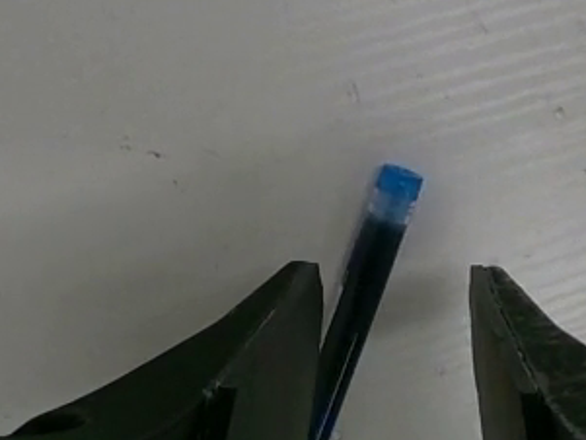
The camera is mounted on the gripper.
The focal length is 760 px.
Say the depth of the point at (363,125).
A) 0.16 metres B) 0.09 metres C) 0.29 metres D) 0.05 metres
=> A) 0.16 metres
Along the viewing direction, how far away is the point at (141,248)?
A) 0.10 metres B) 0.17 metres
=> B) 0.17 metres
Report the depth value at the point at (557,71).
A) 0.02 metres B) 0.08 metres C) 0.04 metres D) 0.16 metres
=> D) 0.16 metres
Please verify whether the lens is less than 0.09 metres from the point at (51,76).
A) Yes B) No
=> B) No
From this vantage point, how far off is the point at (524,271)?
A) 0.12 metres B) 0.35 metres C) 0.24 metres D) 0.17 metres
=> D) 0.17 metres
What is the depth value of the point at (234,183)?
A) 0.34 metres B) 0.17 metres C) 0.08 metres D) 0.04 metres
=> B) 0.17 metres
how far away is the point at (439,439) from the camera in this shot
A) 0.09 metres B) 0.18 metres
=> B) 0.18 metres
